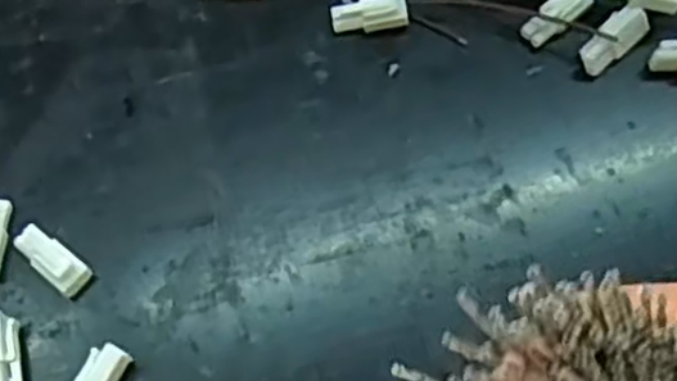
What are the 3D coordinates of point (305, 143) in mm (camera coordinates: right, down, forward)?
(-11, -15, 291)

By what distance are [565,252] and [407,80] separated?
75 millimetres

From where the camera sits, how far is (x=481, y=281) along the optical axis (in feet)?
0.903

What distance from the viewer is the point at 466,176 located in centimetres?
28.8

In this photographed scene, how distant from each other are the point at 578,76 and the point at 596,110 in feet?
0.046

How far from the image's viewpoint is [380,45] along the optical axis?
30.6cm

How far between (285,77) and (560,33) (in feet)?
0.304

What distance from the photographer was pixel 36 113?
29.4cm

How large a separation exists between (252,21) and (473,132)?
3.30 inches

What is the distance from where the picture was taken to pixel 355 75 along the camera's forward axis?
0.989 ft

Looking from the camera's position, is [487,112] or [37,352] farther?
[487,112]

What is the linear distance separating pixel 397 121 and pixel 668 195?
0.285 ft

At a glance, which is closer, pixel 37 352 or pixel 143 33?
pixel 37 352

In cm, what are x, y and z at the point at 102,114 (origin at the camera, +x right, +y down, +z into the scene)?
(-7.8, -2.5, 29.3)

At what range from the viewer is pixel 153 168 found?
0.286 m

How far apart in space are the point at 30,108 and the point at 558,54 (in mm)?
177

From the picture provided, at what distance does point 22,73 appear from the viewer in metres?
0.298

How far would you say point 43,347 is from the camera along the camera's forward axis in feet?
0.869

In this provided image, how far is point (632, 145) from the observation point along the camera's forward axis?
0.963 feet

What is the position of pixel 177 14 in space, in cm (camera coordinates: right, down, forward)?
(-5.6, -6.1, 30.9)

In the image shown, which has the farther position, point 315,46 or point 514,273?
point 315,46
